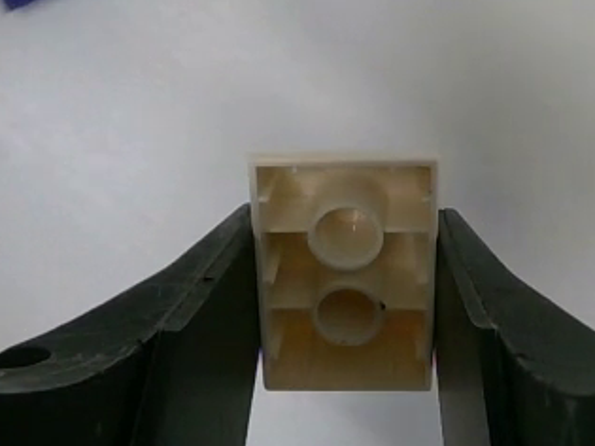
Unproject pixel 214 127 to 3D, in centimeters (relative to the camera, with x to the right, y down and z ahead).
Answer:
(-2.5, -3.0, 23.0)

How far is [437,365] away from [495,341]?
46 mm

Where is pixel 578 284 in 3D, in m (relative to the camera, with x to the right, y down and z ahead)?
(0.093, 0.020, 0.241)

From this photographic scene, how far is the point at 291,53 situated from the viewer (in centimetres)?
22.0

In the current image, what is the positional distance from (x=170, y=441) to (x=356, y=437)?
19.1cm

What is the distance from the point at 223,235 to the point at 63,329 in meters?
0.04

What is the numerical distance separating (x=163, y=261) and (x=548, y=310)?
0.17 metres

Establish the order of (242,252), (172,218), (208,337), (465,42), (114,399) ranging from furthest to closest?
1. (172,218)
2. (465,42)
3. (242,252)
4. (208,337)
5. (114,399)

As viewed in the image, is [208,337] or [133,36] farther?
[133,36]

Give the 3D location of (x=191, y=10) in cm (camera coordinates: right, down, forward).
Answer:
(-3.1, -6.3, 21.8)

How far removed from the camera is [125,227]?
0.799ft

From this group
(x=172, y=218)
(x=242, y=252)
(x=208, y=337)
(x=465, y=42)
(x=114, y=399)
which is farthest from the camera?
(x=172, y=218)

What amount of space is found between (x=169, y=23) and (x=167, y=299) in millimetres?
140

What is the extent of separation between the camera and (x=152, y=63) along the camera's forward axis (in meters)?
0.22

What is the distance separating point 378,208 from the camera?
0.404ft

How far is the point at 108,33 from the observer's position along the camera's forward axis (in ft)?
0.73

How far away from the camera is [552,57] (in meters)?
0.21

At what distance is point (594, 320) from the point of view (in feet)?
0.80

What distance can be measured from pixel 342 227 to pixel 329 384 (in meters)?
0.03

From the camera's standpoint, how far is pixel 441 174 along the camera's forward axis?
23.0cm

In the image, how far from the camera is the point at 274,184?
12.6cm

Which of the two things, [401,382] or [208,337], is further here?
[401,382]

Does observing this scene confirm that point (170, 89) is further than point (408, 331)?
Yes
